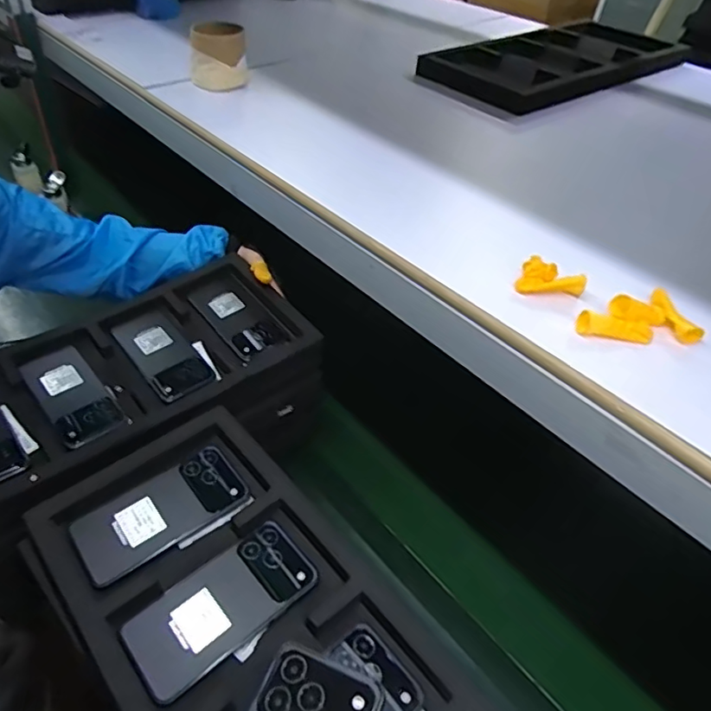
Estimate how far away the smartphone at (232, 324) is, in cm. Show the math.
Edge pixels: (209, 283), (266, 350)
Actual size across the line of sight ≈ 12.2 cm
Size in the image = √((266 − 209)² + (350 − 283)²) = 88 px
Focal length ≈ 560 px
Distance = focal length × actual size ÷ size in the image = 560 × 12.2 ÷ 88 = 77.6 cm
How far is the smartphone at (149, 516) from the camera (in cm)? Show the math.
Edge pixels: (81, 561), (237, 473)
Actual size across the line of sight ≈ 17.1 cm
Size in the image = √((237 − 81)² + (561 − 473)²) = 179 px
Distance = focal length × actual size ÷ size in the image = 560 × 17.1 ÷ 179 = 53.5 cm
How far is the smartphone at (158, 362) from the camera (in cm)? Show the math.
Edge pixels: (136, 317), (193, 391)
Actual size across the line of sight ≈ 12.0 cm
Size in the image = √((193 − 136)² + (391 − 317)²) = 93 px
Distance = focal length × actual size ÷ size in the image = 560 × 12.0 ÷ 93 = 72.3 cm
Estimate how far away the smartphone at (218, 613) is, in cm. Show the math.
Edge pixels: (139, 672), (299, 549)
Actual size across the line of sight ≈ 17.3 cm
Size in the image = √((299 − 139)² + (672 − 549)²) = 202 px
Distance = focal length × actual size ÷ size in the image = 560 × 17.3 ÷ 202 = 48.0 cm
